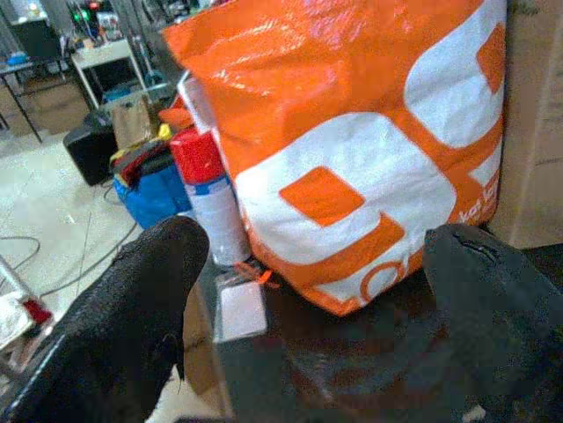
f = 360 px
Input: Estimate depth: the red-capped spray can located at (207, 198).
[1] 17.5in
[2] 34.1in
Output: [1]
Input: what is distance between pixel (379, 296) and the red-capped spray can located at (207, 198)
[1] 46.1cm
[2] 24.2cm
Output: [2]
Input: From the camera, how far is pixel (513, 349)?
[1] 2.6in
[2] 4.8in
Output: [1]
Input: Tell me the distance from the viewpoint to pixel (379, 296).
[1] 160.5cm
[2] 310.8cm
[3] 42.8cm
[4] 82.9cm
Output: [3]
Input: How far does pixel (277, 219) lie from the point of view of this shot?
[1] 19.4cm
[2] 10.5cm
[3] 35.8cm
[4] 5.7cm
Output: [3]
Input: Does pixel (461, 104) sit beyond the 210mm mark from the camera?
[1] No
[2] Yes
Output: [2]
